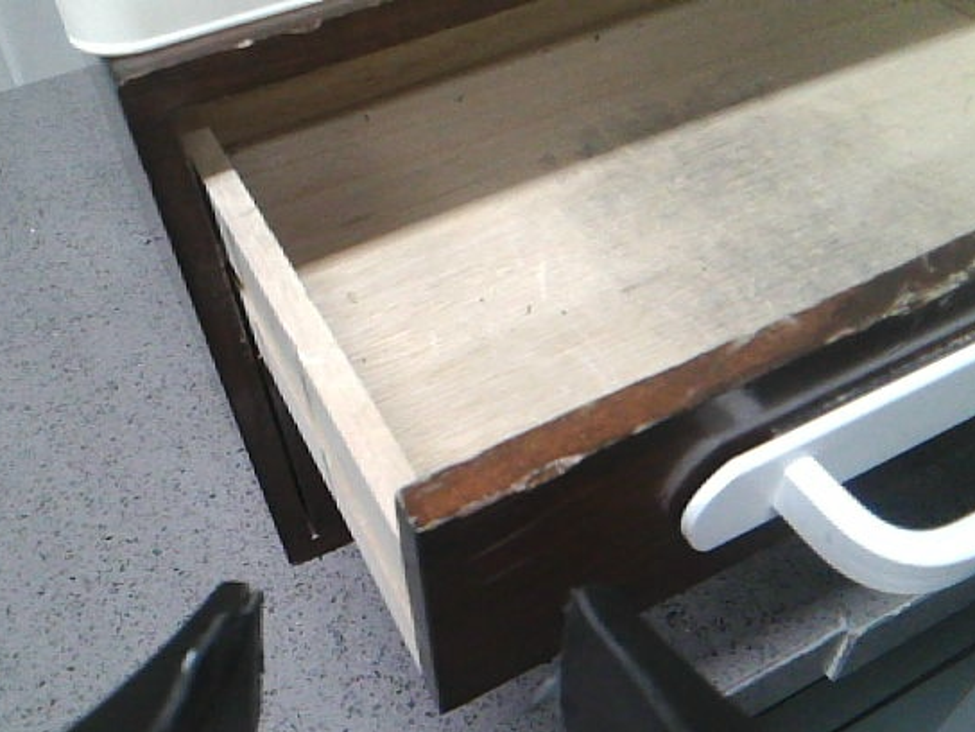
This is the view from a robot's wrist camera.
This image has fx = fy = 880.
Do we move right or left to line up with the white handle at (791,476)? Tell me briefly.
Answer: I'm going with right.
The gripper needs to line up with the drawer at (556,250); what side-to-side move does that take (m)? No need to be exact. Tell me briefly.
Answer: 0.05m to the right, approximately.
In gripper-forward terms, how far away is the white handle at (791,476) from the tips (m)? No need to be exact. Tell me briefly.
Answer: The white handle at (791,476): 0.06m.
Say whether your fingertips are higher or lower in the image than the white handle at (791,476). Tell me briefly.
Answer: In the image, the fingertips appear lower than the white handle at (791,476).
